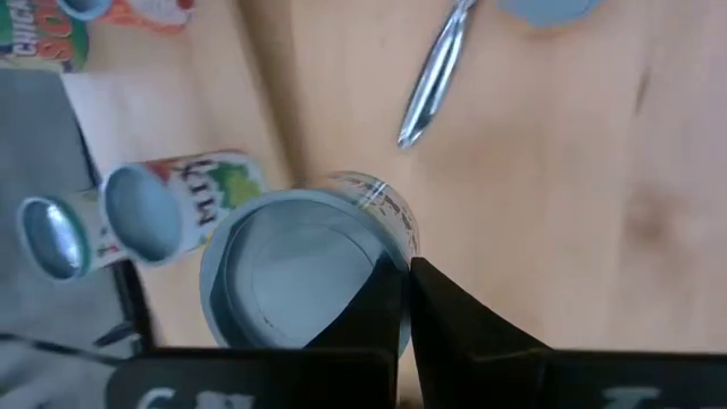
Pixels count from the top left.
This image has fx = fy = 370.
Determine whether the point at (225, 124) is located at a distance greater than 20cm from the camera.
=> yes
Give me the direct distance from the point at (534, 158) to the point at (225, 124).
=> ~22.6cm
Find which of the point at (30, 276) and the point at (709, 316) lies farther from the camera.
=> the point at (30, 276)
Quick sanity check: the point at (534, 158) more than 45cm out from the camera?
=> no
